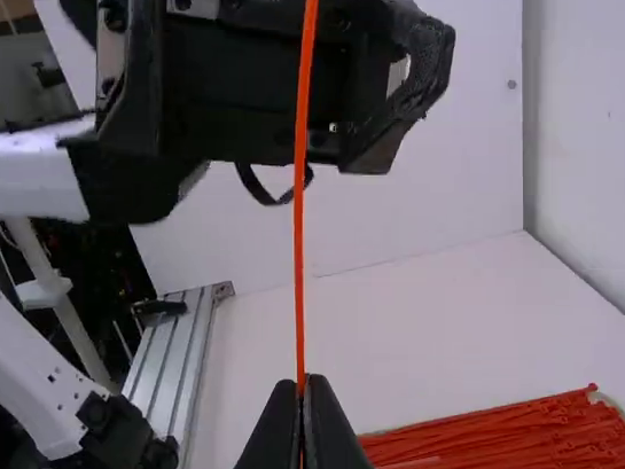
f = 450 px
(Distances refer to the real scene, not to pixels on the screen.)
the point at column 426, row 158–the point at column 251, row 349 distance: 47.2 cm.
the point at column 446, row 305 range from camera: 78.3 cm.
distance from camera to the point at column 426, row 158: 85.0 cm.
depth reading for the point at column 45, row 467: 44.5 cm.
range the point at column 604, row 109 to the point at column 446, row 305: 38.2 cm.
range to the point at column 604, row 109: 66.4 cm.
